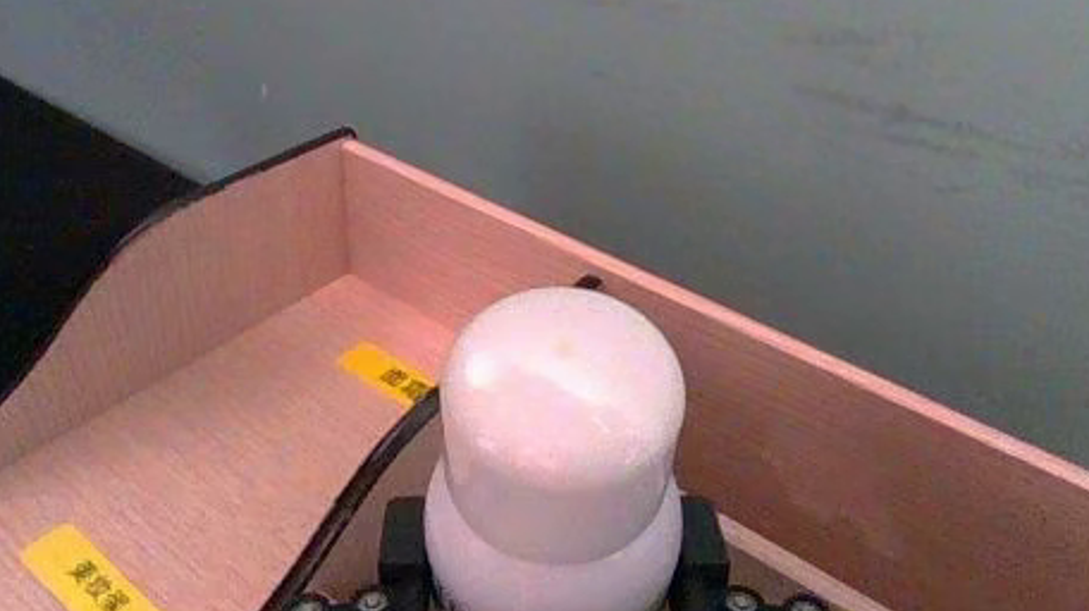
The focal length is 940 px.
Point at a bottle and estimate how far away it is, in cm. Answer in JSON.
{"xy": [550, 497], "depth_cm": 12.6}
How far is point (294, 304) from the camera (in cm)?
32.8
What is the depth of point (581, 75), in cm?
36.0
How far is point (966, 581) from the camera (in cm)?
22.5
